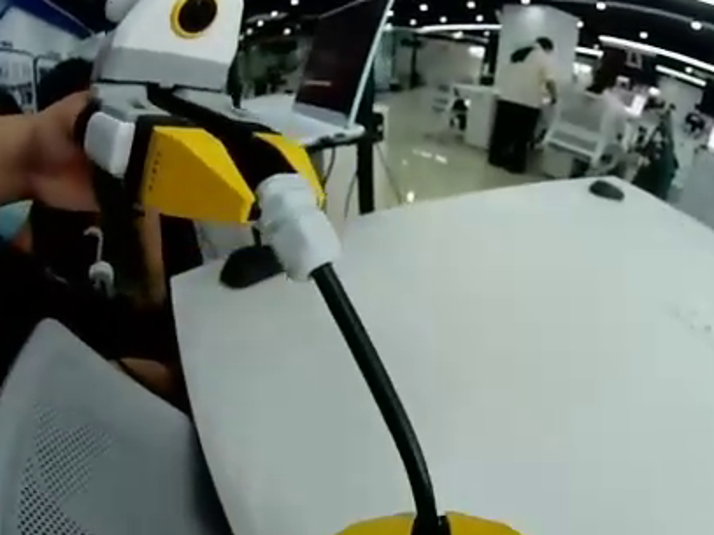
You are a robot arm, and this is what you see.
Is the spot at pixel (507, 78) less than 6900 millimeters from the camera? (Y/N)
Y

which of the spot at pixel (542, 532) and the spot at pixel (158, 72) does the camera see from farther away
spot at pixel (542, 532)

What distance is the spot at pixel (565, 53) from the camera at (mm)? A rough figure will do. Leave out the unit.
4263

